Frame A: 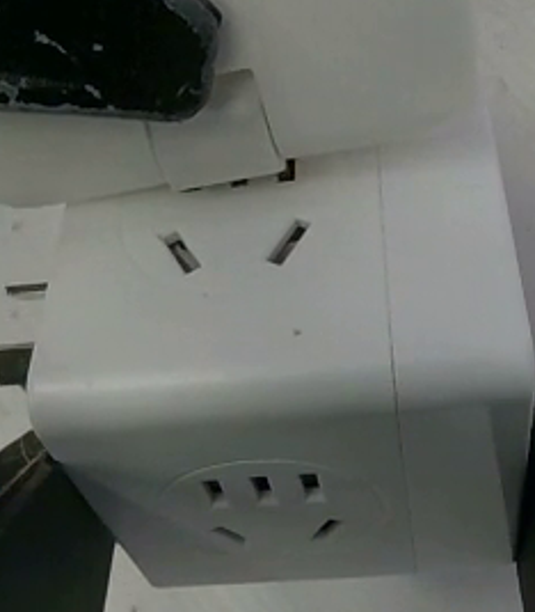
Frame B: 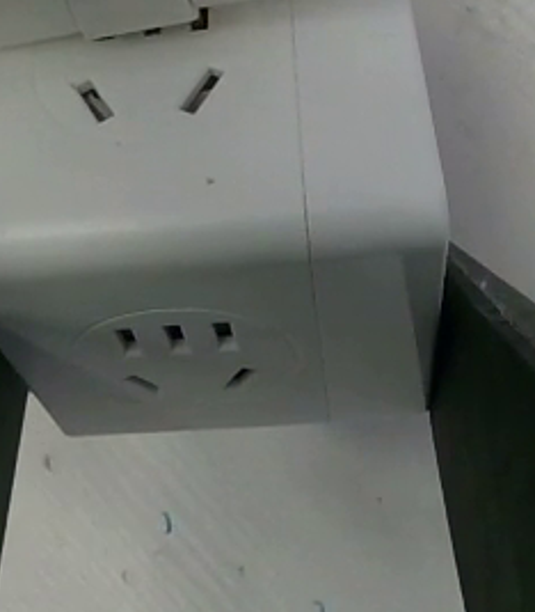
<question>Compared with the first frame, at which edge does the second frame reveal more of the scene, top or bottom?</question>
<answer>Bottom</answer>
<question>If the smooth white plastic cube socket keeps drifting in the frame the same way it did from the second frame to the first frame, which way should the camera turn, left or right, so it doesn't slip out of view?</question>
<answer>Right</answer>
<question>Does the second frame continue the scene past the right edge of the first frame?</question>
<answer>Yes</answer>
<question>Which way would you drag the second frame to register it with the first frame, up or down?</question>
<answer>Down</answer>
